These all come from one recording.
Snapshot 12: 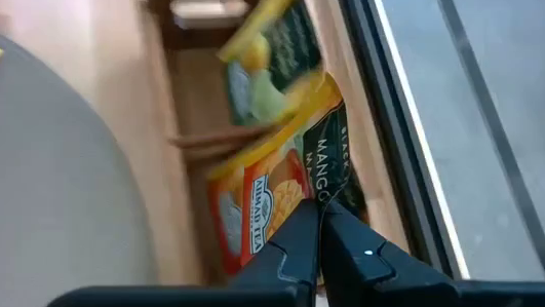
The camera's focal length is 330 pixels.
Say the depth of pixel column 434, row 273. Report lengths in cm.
6.0 centimeters.
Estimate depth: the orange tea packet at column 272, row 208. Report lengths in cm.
12.9 centimeters.
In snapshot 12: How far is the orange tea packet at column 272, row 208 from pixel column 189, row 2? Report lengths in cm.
12.3 centimeters.
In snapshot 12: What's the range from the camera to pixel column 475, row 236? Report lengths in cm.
118.0 centimeters.
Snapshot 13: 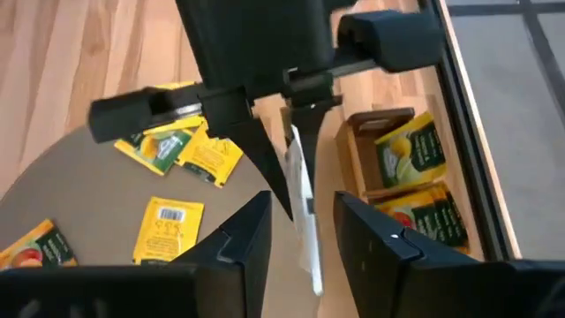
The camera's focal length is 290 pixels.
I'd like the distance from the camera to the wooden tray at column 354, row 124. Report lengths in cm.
30.7 centimeters.
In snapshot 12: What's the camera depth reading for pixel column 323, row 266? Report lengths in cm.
9.3 centimeters.
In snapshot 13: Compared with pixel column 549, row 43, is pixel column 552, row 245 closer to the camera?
Yes.
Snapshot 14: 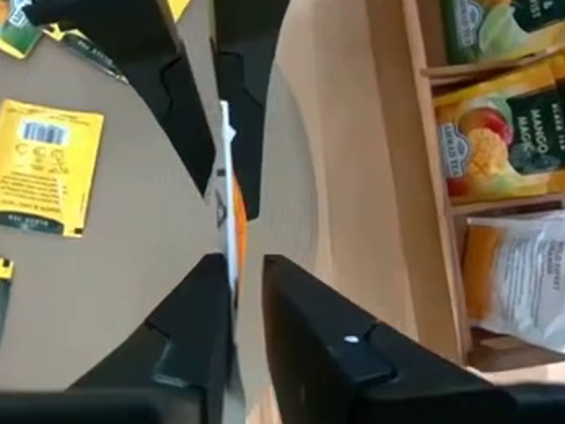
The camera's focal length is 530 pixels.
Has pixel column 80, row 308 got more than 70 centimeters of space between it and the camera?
No.
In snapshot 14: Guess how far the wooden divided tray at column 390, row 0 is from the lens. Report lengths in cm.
31.9 centimeters.
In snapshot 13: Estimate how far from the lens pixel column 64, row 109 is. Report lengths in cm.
36.8 centimeters.
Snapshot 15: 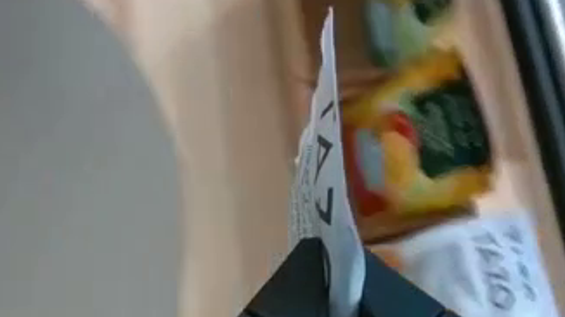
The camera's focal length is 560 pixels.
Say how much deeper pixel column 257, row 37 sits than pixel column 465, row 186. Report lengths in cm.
8.7 centimeters.
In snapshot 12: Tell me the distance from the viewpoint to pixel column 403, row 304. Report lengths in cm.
4.7 centimeters.
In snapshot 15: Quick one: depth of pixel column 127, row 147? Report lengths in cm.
30.8 centimeters.
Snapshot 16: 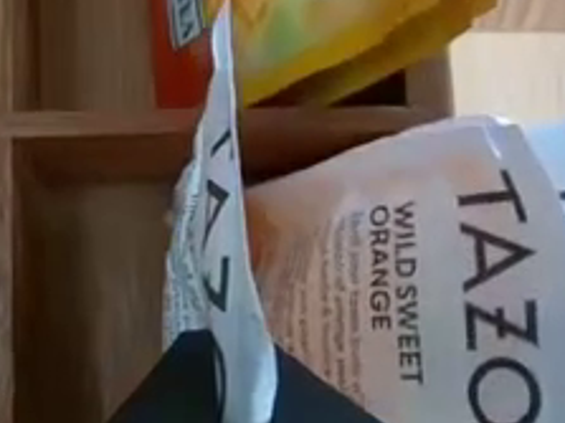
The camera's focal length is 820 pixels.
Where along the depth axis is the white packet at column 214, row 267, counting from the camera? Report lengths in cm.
9.4 centimeters.
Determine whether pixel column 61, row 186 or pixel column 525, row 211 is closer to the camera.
Pixel column 525, row 211.
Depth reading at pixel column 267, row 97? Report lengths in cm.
13.2 centimeters.
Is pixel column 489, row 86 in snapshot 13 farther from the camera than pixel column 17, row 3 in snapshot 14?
Yes.
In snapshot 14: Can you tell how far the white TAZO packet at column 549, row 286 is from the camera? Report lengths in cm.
29.3 centimeters.
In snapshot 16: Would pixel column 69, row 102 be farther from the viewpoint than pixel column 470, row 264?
Yes.
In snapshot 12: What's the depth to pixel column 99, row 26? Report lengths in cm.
22.6 centimeters.
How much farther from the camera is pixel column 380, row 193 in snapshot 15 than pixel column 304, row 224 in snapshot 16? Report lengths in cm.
15.6 centimeters.
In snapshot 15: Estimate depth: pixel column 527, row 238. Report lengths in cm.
24.2 centimeters.
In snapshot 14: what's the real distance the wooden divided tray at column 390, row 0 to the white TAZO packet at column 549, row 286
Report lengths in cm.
17.9 centimeters.
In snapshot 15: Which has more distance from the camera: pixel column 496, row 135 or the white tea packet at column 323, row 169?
Pixel column 496, row 135.
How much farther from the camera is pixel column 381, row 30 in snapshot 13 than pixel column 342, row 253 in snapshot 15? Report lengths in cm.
5.4 centimeters.
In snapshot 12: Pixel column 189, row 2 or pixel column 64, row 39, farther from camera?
Pixel column 64, row 39.
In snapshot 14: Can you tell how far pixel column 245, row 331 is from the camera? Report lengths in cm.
32.4 centimeters.
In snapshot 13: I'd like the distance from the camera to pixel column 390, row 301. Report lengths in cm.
6.6 centimeters.
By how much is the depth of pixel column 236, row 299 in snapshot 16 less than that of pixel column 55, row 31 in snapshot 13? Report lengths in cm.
31.7 centimeters.
